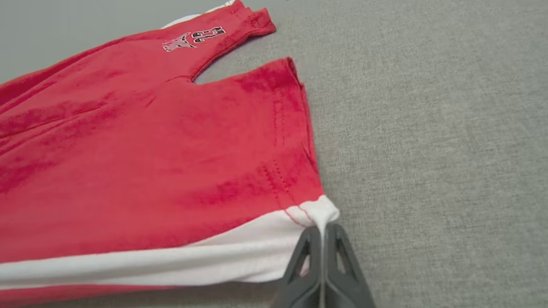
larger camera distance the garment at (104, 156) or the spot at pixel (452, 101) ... The garment at (104, 156)
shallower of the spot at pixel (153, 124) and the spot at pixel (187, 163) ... The spot at pixel (187, 163)
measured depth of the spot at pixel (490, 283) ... 9.1 centimeters
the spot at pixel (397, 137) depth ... 15.0 centimeters
